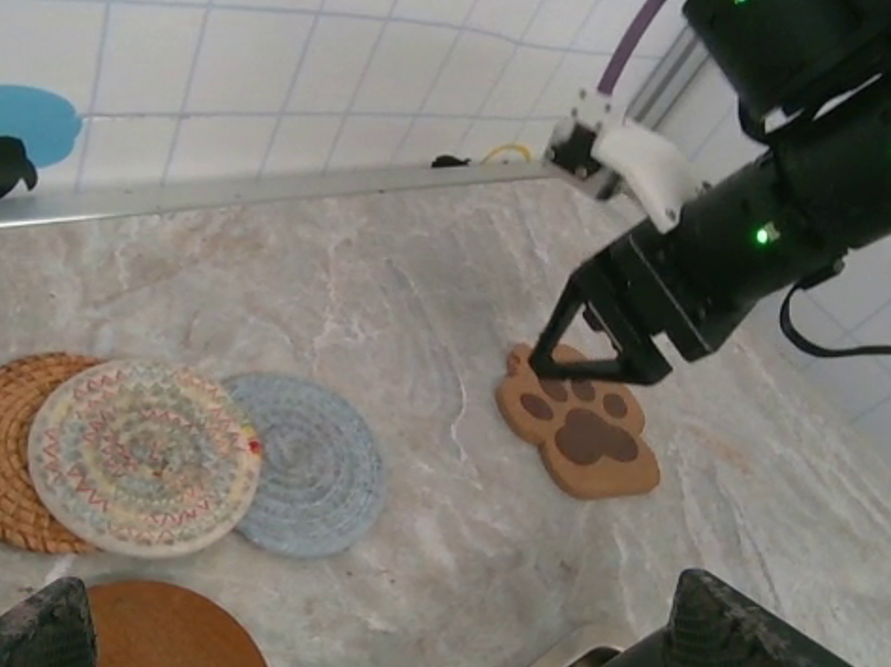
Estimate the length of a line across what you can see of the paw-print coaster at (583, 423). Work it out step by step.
Actual size: about 12.0 cm
Opposite edges: (496, 398), (658, 466)
Size in the image = sqrt((658 - 496)^2 + (466 - 398)^2) = 176 px
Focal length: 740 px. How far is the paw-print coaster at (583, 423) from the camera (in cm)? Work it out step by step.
Depth = focal length * actual size / size in the image = 740 * 12.0 / 176 = 50.5 cm
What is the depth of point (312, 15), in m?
0.48
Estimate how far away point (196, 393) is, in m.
0.37
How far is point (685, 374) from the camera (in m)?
0.58
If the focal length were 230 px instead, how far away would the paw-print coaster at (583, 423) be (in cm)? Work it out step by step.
Depth = focal length * actual size / size in the image = 230 * 12.0 / 176 = 15.7 cm
